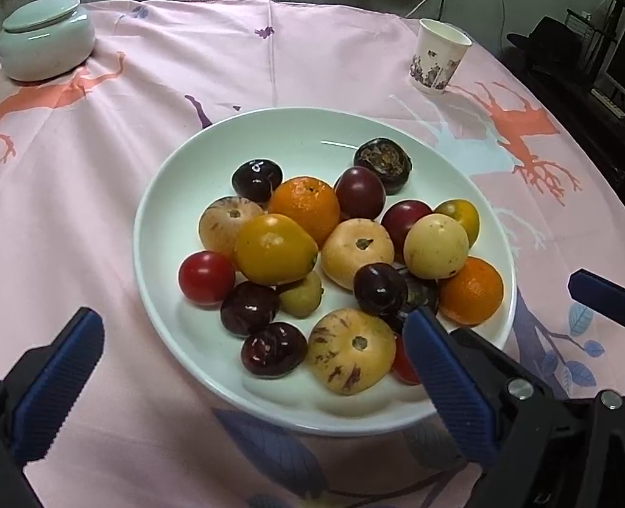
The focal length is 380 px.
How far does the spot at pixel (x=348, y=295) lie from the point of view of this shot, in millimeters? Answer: 237 millimeters
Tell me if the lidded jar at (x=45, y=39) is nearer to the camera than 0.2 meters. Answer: no
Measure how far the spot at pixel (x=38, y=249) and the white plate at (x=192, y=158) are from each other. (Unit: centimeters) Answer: 13.1 centimeters
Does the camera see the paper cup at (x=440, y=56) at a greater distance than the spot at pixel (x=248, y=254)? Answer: yes
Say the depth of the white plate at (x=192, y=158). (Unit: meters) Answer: 0.252 meters
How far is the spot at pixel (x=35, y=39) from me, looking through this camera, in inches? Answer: 11.3 inches
